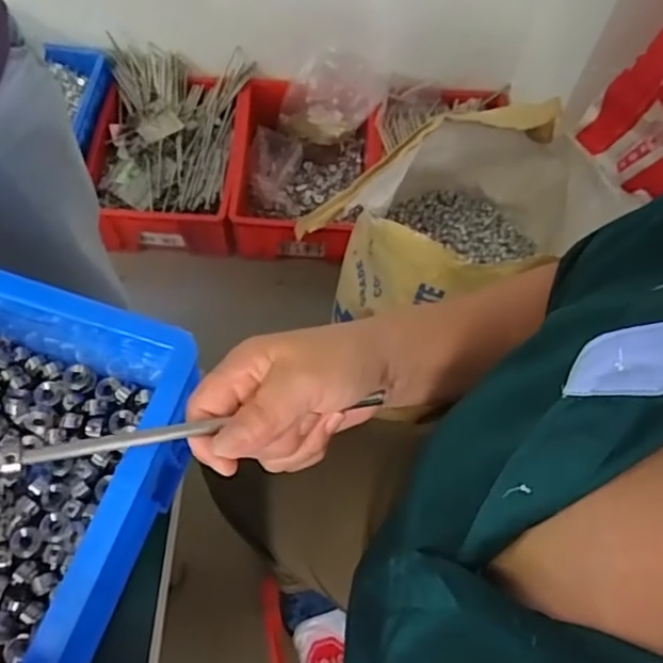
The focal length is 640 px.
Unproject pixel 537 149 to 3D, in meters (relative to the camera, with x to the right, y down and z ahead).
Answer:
(0.306, -0.270, 0.951)

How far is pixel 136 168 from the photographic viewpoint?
1.398 metres

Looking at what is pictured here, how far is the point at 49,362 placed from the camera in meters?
0.481

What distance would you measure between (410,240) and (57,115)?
429mm

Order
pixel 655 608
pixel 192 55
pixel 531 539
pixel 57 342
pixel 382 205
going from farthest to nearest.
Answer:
pixel 192 55
pixel 382 205
pixel 57 342
pixel 531 539
pixel 655 608

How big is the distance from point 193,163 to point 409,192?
523 millimetres

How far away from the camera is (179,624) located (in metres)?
1.061

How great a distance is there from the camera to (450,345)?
1.346 ft

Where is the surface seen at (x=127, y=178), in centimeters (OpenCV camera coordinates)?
(-44.6, -33.4, 139.8)

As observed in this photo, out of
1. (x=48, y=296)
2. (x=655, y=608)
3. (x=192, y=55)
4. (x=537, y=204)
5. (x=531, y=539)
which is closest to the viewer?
(x=655, y=608)

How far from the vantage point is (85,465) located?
44.9 centimetres

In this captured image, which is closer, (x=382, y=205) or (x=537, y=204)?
(x=382, y=205)

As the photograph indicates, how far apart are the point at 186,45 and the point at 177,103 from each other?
218mm

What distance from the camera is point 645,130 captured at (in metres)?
0.956

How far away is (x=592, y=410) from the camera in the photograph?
232mm

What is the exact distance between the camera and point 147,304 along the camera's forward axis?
141.0 centimetres

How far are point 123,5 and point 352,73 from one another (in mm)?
531

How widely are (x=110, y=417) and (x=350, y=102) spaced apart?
1160mm

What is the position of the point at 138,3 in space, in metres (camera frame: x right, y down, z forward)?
(-0.432, -0.732, 1.429)

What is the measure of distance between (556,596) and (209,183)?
48.84 inches

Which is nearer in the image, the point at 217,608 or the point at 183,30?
the point at 217,608

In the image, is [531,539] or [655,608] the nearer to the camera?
[655,608]

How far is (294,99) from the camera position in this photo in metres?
1.486
